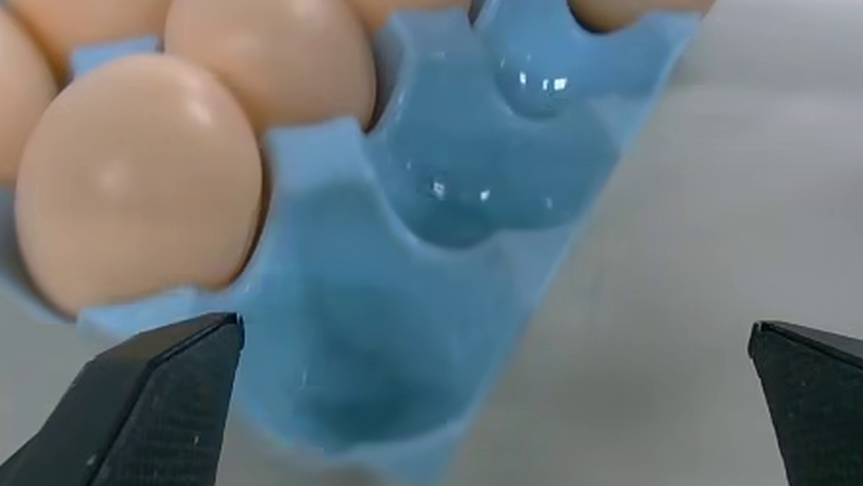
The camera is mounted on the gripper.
Ignore everything else; how wide is the egg at x=141, y=172? Roughly is fine.
Answer:
Roughly 42 millimetres.
What distance separates the egg at x=141, y=172 from the camera? Roughly is fine.
Answer:
Roughly 124 millimetres.
